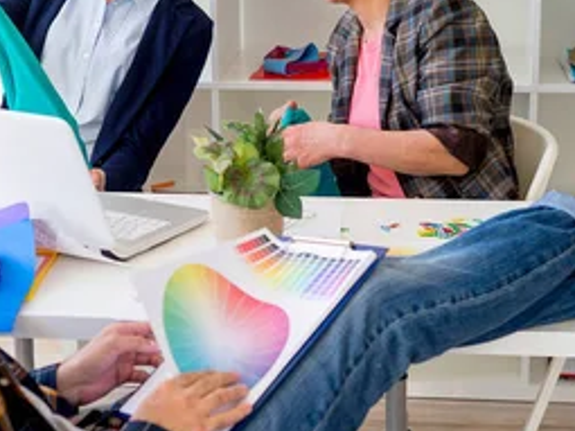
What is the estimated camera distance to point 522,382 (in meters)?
3.74

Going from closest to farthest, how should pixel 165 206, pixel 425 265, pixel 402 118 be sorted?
pixel 425 265 < pixel 165 206 < pixel 402 118

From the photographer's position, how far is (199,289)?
2035mm

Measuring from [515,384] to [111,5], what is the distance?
1312mm

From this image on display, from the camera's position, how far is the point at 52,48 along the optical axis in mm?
3396

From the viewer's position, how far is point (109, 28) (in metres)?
3.37

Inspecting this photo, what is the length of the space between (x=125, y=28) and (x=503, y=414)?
1.26 m

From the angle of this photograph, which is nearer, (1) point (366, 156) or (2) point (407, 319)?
(2) point (407, 319)

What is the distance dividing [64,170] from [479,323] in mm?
632

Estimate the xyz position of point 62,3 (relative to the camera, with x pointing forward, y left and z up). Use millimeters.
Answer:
(3403, 494, 465)

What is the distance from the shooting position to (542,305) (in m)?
2.12

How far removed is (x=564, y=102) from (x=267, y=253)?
199cm

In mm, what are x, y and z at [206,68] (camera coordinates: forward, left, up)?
(3813, 199, 359)

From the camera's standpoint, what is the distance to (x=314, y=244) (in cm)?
224

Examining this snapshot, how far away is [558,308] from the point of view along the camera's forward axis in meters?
2.13

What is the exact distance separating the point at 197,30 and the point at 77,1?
0.28m

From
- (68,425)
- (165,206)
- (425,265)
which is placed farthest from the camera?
(165,206)

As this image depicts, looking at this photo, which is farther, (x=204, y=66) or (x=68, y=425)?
(x=204, y=66)

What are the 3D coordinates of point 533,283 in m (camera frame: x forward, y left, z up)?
(2.10, -0.33, -0.09)

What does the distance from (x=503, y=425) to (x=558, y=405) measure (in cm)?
19

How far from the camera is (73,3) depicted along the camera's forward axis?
3.40m

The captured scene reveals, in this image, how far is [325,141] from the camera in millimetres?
2964

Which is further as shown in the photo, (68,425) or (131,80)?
(131,80)
